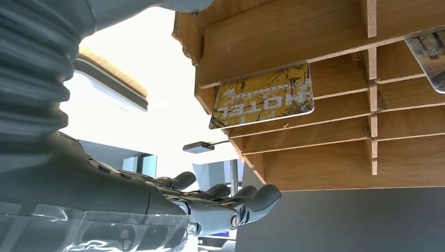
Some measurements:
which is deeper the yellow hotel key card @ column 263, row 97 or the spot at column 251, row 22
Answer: spot at column 251, row 22
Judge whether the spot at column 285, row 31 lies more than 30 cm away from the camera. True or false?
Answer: False.
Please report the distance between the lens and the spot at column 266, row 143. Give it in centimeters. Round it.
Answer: 20
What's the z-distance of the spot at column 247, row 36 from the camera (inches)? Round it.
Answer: 6
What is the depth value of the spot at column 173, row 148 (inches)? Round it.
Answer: 25
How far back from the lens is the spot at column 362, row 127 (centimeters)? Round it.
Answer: 17
